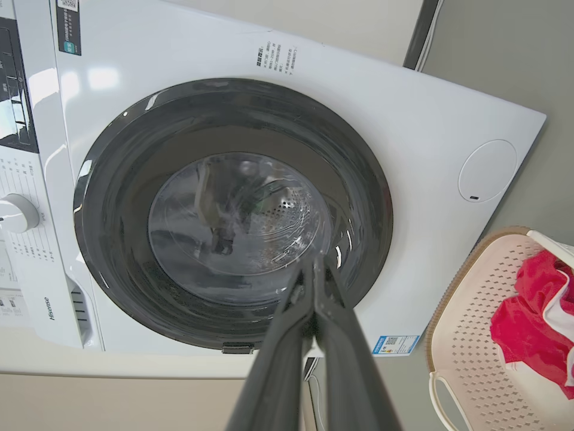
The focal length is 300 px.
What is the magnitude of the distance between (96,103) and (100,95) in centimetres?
1.2

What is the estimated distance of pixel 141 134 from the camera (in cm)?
37.3

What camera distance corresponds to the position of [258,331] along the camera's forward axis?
56.0 centimetres

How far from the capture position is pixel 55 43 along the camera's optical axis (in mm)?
341

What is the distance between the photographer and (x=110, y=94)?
1.195ft

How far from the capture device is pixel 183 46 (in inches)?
13.12

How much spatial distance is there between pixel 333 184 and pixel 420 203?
0.469 feet

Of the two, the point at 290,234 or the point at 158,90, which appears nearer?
the point at 158,90

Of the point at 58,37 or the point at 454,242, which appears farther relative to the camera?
the point at 454,242

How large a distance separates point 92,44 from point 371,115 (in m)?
0.336

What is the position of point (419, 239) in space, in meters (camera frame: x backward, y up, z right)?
(-0.480, -0.042, 0.224)

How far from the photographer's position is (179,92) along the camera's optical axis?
0.345m

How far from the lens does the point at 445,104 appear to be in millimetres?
367

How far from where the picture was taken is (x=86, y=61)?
0.351 meters

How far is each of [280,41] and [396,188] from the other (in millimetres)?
253

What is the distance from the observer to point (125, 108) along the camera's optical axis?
368 mm

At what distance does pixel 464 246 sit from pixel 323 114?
0.347 metres

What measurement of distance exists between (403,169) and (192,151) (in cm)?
29.4

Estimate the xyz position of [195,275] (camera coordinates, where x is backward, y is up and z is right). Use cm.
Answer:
(-55.2, -11.0, -16.6)

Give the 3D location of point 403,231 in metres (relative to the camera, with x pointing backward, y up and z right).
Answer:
(-0.471, -0.028, 0.192)
